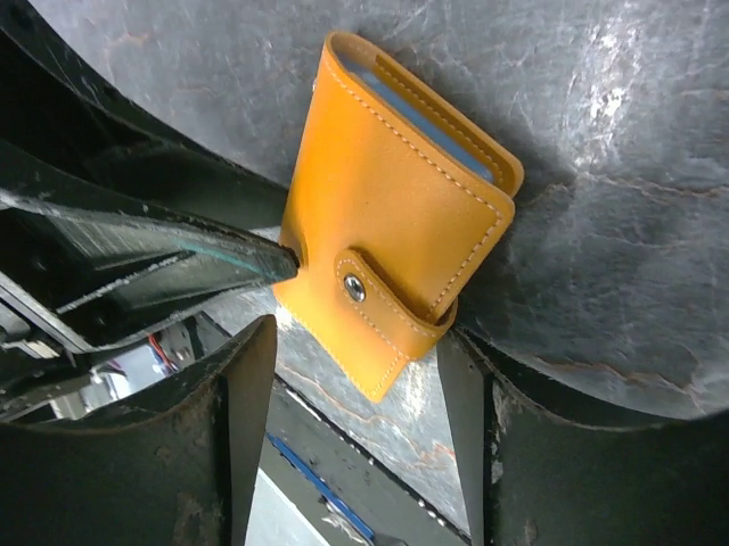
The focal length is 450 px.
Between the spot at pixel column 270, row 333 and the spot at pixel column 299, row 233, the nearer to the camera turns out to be the spot at pixel column 270, row 333.
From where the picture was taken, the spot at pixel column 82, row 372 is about 35.1 cm away.
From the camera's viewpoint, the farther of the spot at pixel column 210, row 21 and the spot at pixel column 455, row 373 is the spot at pixel column 210, row 21.
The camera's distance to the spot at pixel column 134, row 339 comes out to 16.6 cm.
